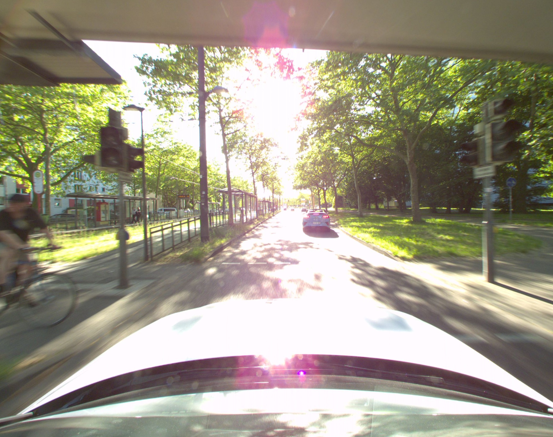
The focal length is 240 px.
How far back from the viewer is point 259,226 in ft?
65.1

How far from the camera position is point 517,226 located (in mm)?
12934

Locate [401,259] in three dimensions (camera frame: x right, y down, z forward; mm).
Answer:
(3589, 1161, 6941)

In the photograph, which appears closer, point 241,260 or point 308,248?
point 241,260

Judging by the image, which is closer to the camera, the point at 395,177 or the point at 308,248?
the point at 308,248

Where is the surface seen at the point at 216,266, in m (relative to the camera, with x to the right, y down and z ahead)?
(-1.59, 1.24, 6.52)

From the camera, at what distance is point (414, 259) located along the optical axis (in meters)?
6.87

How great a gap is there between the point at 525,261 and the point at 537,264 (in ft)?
0.99

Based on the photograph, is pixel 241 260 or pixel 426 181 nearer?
pixel 241 260

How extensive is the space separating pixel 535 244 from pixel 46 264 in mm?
12381

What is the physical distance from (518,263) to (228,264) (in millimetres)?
7342

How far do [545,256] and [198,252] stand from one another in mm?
9615

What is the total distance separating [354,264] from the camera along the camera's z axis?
661 centimetres

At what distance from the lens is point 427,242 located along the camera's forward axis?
8.52m

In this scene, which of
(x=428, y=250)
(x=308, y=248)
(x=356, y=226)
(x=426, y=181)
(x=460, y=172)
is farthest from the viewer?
(x=426, y=181)

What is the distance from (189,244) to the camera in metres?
9.39

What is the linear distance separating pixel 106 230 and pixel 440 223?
1963cm

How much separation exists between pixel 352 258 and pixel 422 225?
9.69 metres

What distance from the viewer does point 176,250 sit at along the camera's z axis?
8.41 meters

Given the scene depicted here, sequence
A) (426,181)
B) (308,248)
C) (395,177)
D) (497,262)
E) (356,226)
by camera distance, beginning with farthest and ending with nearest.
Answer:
(395,177), (426,181), (356,226), (308,248), (497,262)

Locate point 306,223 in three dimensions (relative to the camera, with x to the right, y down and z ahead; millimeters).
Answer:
(1813, 255, 14693)

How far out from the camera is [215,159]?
5052 cm

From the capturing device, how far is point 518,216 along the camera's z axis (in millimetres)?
17394
